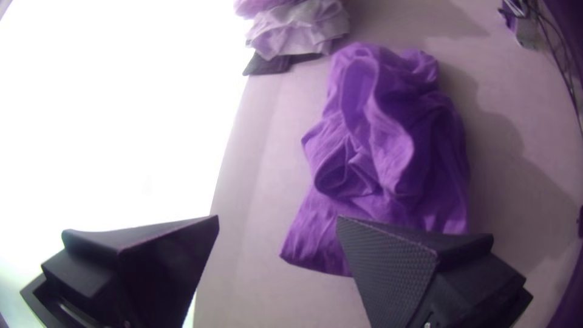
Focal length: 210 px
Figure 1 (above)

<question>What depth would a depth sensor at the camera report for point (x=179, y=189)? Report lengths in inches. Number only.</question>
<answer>20.7</answer>
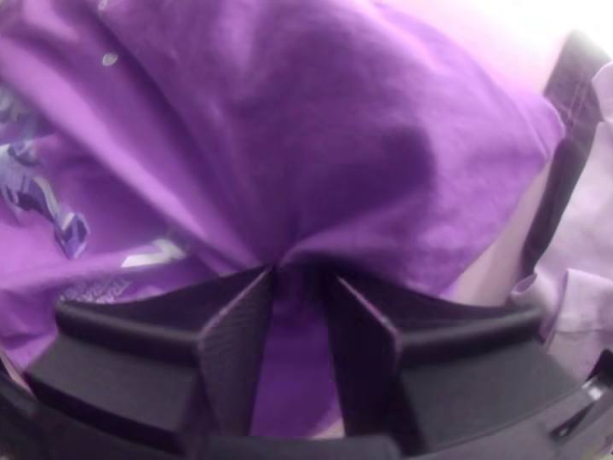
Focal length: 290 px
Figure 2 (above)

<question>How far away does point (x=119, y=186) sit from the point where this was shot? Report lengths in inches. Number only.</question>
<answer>4.4</answer>
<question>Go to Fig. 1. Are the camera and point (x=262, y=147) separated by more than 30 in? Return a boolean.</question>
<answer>False</answer>
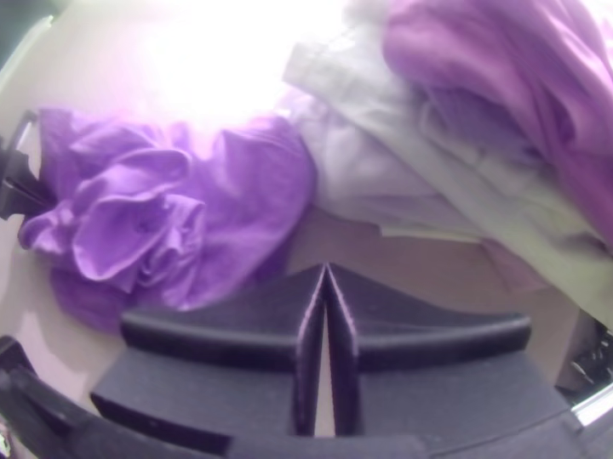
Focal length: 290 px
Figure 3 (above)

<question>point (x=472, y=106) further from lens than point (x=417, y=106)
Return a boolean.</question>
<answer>False</answer>
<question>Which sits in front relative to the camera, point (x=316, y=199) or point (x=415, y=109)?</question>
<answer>point (x=415, y=109)</answer>
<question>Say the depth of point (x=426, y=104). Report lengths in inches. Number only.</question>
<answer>4.7</answer>
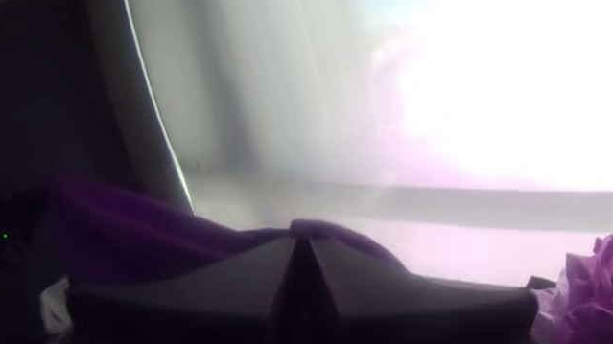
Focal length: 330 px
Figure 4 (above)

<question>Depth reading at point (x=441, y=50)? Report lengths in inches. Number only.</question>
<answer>21.0</answer>
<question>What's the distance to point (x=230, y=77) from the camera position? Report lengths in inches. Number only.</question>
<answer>35.3</answer>
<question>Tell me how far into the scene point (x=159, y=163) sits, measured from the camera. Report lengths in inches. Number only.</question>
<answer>55.6</answer>
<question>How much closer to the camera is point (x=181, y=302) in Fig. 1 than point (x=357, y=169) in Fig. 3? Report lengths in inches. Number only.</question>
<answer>2.8</answer>
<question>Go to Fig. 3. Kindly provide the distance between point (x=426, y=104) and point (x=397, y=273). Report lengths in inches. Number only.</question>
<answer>4.8</answer>
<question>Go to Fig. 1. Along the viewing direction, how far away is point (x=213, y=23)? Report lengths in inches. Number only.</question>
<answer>22.0</answer>
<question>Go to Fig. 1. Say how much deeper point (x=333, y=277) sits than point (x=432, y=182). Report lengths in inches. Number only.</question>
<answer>3.5</answer>
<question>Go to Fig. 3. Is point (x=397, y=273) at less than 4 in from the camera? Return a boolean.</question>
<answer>False</answer>
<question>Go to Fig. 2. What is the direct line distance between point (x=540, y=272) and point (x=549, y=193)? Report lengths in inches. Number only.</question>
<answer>2.1</answer>
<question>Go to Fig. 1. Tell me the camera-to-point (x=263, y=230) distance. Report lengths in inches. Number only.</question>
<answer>13.6</answer>
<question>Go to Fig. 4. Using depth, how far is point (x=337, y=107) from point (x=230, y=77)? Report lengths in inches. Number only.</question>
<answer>13.9</answer>
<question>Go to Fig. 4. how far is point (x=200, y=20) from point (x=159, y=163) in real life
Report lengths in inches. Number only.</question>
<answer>30.1</answer>
